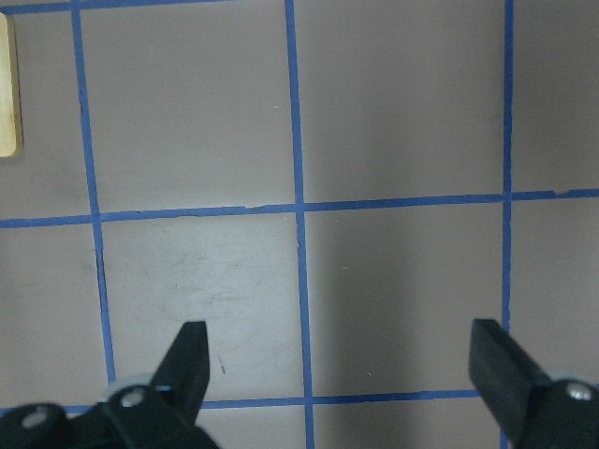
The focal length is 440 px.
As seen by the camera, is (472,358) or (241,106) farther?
(241,106)

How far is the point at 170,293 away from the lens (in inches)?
20.42

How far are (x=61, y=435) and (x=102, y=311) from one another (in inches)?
18.63

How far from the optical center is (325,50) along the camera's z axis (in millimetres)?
486

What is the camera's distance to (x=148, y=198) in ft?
1.661

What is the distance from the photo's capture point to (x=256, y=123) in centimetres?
49.6

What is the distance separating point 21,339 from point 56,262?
0.349ft

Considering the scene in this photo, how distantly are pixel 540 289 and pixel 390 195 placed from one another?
8.28 inches

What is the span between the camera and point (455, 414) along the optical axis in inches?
20.97

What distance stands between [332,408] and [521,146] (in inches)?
14.96

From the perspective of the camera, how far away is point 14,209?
50.8 cm

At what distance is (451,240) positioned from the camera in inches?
20.03

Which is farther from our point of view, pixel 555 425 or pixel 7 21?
pixel 7 21

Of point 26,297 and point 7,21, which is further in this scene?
point 26,297

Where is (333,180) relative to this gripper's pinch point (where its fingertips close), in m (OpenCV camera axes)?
(0.019, -0.088, 0.343)

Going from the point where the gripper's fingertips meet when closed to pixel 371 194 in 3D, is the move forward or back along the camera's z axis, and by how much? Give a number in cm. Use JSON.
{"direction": "forward", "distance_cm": 34.4}

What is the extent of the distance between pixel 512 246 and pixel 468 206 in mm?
71

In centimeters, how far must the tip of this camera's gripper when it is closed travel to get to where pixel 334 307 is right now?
36.5

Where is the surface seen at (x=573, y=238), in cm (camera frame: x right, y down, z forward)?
(30.9, 1.7, 50.7)

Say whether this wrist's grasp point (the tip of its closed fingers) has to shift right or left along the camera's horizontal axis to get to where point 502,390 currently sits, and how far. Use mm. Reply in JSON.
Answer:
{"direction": "right", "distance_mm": 42}

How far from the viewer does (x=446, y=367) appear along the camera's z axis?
526 millimetres

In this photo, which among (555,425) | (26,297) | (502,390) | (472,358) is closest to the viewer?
(555,425)

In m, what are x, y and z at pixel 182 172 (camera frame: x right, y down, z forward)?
(-0.143, -0.058, 0.503)

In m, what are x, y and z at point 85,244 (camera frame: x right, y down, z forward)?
(-0.260, 0.025, 0.513)

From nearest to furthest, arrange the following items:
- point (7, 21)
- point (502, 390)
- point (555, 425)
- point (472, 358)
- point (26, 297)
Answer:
point (555, 425), point (502, 390), point (472, 358), point (7, 21), point (26, 297)

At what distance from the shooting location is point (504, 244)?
0.509 meters

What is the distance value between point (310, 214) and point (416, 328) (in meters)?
0.186
